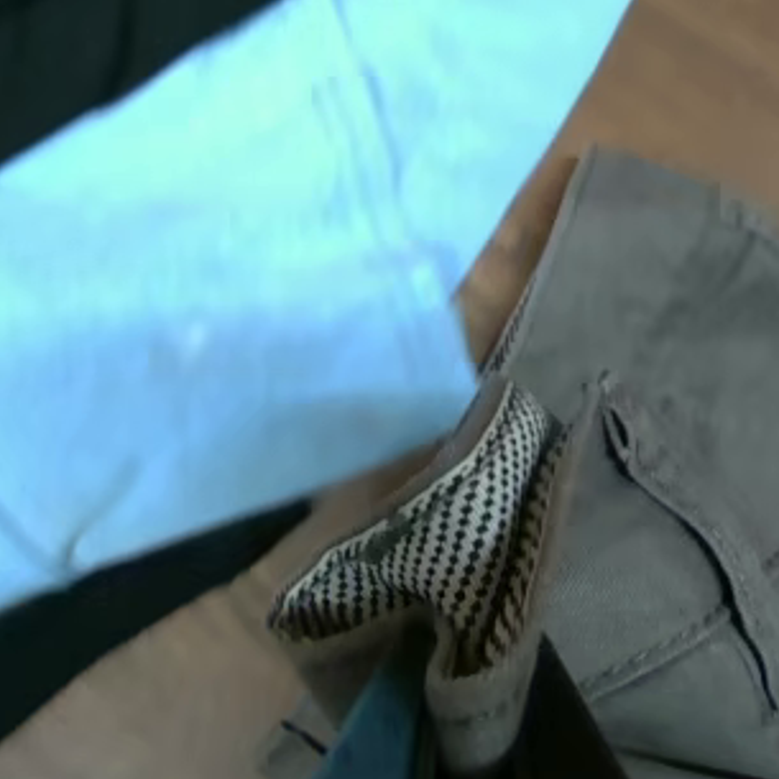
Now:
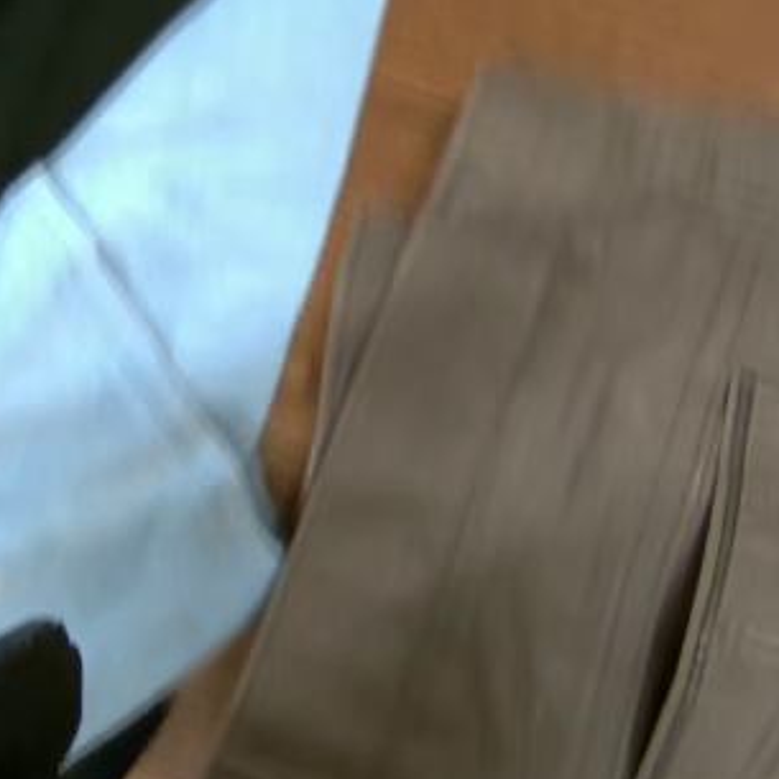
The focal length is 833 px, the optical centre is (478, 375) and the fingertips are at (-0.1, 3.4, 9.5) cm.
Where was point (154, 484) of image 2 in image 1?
[363, 290]
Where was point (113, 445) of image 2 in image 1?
[332, 245]
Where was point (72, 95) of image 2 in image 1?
out of view
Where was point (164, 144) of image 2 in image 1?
out of view
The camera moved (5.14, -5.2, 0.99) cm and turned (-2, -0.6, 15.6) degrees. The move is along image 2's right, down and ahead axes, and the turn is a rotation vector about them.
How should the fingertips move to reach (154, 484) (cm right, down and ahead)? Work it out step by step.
Same point in image 1: (363, 290)
Lens distortion: small
Without the rotation = (363, 290) rotated by (2, 0.6, -15.6) degrees = (349, 294)
Parallax in x = 349 − 154 = 195 px
Pixels from centre = 349 − 478 = -129 px
Depth = (focal length × move right − pixels from centre × move ahead) / parallax = (833 × 5.14 − (-129) × 0.99) / 195 = (4281.62 − (-127.71)) / 195 = 4409.33 / 195 = 22.6 cm
Right of the camera = (x − centre x) × depth / focal length = (154 − 478) × 22.6 / 833 = -8.8 cm
Down from the camera = (y − centre y) × depth / focal length = (484 − 375) × 22.6 / 833 = 3.0 cm
Offset = (right, down, depth) − fingertips = (-8.8, 3.0, 22.6) − (-0.1, 3.4, 9.5) = (-8.7, -0.4, 13.1) cm
Between the fingers? no
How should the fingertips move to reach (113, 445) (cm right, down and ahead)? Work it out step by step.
Same point in image 1: (332, 245)
Lens distortion: small
Without the rotation = (332, 245) rotated by (2, 0.6, -15.6) degrees = (307, 259)
Parallax in x = 307 − 113 = 194 px
Pixels from centre = 307 − 478 = -171 px
Depth = (focal length × move right − pixels from centre × move ahead) / parallax = (833 × 5.14 − (-171) × 0.99) / 194 = (4281.62 − (-169.29)) / 194 = 4450.91 / 194 = 22.9 cm
Right of the camera = (x − centre x) × depth / focal length = (113 − 478) × 22.9 / 833 = -10.0 cm
Down from the camera = (y − centre y) × depth / focal length = (445 − 375) × 22.9 / 833 = 1.9 cm
Offset = (right, down, depth) − fingertips = (-10.0, 1.9, 22.9) − (-0.1, 3.4, 9.5) = (-9.9, -1.5, 13.4) cm
Between the fingers? no
